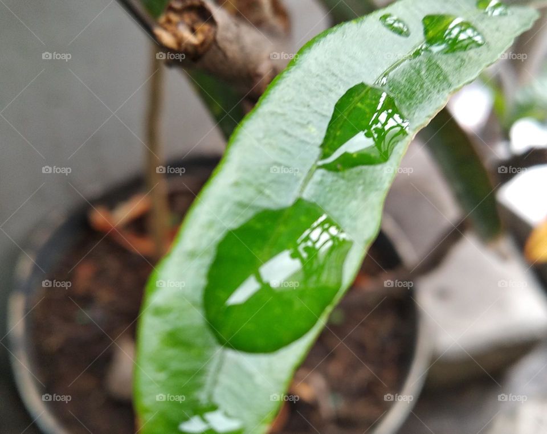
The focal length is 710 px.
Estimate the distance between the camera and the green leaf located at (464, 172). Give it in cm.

Looks like 18.7 cm.

